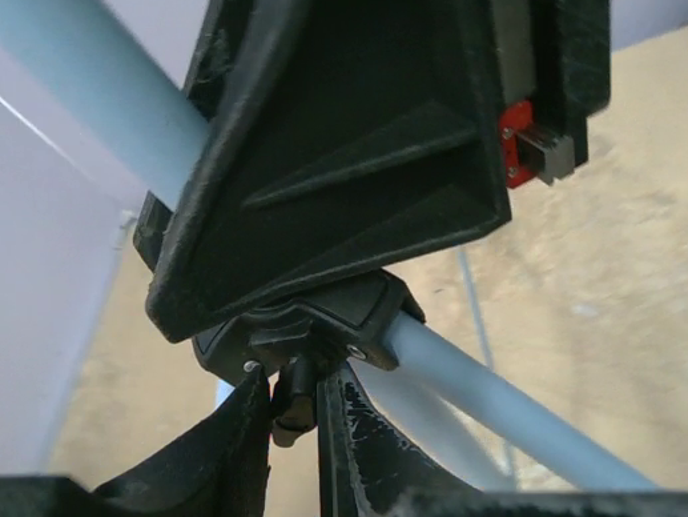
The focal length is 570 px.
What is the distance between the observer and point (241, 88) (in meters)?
0.099

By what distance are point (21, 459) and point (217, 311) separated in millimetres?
539

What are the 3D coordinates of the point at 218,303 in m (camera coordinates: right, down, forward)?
(-0.027, 0.010, 0.124)

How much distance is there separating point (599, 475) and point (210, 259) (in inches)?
4.31

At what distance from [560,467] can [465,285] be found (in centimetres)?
28.8

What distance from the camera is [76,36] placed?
91 millimetres

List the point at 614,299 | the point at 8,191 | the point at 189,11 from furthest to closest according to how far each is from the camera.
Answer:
1. the point at 8,191
2. the point at 189,11
3. the point at 614,299

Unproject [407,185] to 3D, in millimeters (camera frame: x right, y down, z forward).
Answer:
(13, -15, 120)

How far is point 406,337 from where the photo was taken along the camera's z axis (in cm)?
13.5

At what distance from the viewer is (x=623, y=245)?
386 mm

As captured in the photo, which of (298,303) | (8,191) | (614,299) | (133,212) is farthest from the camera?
(133,212)

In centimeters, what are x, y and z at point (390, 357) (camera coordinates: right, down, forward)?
(1.1, 2.4, 13.6)

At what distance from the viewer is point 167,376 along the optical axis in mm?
521

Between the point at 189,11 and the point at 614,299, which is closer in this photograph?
the point at 614,299

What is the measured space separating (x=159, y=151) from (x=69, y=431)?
525 millimetres

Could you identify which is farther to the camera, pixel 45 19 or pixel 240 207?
pixel 240 207

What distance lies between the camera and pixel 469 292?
1.386 ft

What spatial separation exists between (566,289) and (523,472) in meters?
0.126

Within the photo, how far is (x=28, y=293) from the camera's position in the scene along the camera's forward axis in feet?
1.966

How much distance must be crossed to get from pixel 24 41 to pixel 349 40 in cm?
5.2

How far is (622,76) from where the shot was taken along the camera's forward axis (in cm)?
47.4

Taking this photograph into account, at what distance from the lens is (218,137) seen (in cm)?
10.3

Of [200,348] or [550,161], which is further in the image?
[200,348]
